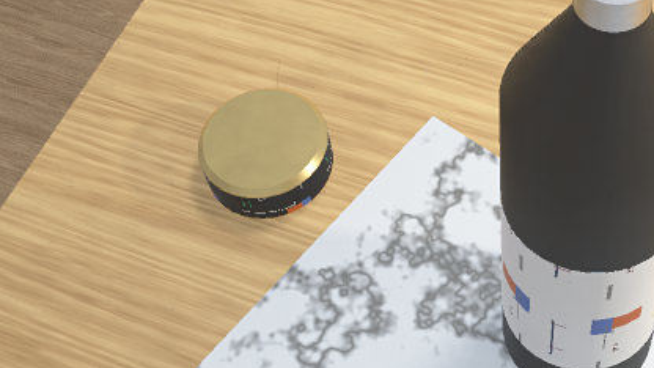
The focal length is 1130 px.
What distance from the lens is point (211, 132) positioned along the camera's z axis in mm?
737

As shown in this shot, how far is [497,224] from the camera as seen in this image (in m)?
0.713

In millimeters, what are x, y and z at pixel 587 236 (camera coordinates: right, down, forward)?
(114, 23, 489)

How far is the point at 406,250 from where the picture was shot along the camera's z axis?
2.335 ft

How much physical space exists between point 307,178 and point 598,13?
33.2 centimetres

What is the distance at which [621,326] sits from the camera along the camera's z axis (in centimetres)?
57.0

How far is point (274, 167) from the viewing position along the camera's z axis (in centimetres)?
71.6

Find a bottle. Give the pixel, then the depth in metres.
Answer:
[595, 178], 0.450 metres

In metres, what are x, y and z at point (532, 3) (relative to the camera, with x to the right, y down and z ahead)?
(0.149, -0.130, 0.803)

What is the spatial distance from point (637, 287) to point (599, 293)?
0.020 meters

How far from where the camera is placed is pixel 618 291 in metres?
0.534

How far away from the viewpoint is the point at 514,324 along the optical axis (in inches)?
24.31

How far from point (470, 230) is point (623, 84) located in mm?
294

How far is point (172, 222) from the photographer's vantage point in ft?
2.450

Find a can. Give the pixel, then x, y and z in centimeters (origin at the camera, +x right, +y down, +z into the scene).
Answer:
(266,153), at (-3.8, -2.0, 72.3)
